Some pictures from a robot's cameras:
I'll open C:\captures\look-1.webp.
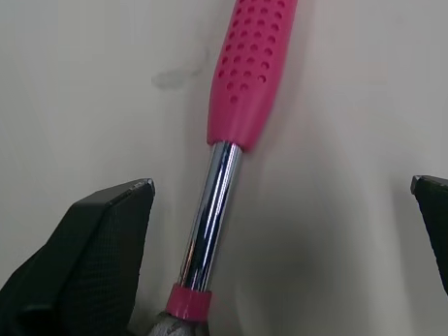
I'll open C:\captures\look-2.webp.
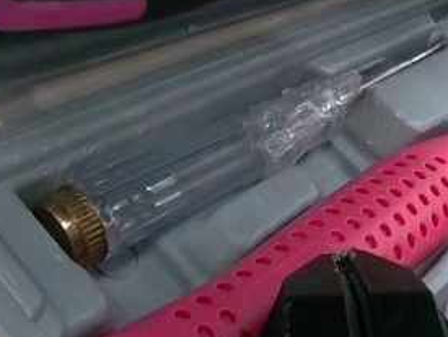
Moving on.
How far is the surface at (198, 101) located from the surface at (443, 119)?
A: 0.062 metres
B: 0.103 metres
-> A: 0.062 metres
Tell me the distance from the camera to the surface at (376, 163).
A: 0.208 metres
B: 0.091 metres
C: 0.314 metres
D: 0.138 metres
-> D: 0.138 metres
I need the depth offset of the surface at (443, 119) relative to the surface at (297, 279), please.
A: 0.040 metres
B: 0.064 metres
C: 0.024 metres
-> B: 0.064 metres
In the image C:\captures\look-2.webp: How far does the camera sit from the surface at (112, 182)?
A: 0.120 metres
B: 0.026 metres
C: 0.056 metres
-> A: 0.120 metres
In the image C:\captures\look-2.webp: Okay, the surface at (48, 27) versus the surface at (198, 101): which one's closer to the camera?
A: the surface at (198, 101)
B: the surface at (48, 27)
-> B: the surface at (48, 27)
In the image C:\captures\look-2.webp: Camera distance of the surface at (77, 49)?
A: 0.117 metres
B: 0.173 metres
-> A: 0.117 metres
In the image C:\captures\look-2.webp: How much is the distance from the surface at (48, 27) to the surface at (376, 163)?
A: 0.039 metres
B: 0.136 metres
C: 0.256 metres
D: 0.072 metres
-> D: 0.072 metres
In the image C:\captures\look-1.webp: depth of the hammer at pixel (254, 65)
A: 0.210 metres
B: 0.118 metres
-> B: 0.118 metres
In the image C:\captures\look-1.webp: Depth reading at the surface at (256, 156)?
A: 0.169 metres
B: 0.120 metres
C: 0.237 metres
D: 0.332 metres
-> B: 0.120 metres
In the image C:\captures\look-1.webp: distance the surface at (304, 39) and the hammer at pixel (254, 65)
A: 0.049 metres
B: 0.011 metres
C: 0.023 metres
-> C: 0.023 metres
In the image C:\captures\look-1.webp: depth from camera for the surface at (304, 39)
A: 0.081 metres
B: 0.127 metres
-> B: 0.127 metres
